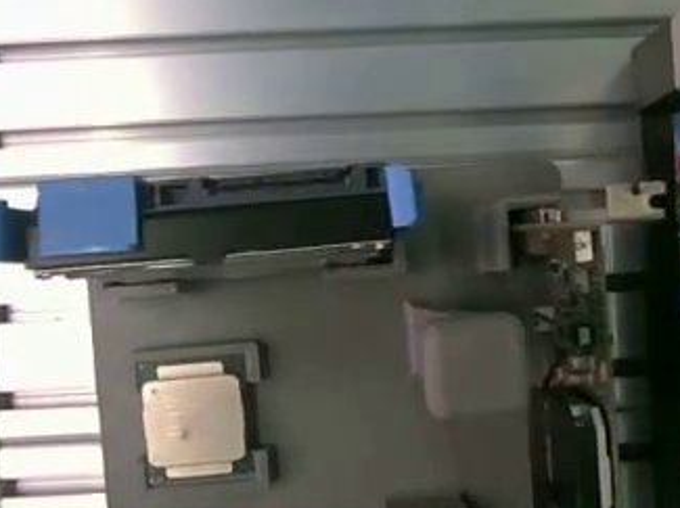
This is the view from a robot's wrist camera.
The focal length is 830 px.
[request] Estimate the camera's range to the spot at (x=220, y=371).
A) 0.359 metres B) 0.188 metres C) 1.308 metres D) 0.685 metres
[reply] A
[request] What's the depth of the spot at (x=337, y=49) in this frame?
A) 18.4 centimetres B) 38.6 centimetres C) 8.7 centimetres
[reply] B
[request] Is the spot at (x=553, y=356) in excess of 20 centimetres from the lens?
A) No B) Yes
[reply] B
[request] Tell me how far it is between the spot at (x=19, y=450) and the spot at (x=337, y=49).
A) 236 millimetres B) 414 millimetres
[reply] A
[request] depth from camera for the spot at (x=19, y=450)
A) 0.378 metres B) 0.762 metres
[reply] A
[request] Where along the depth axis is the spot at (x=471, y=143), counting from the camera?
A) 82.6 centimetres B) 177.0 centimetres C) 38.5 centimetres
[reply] C
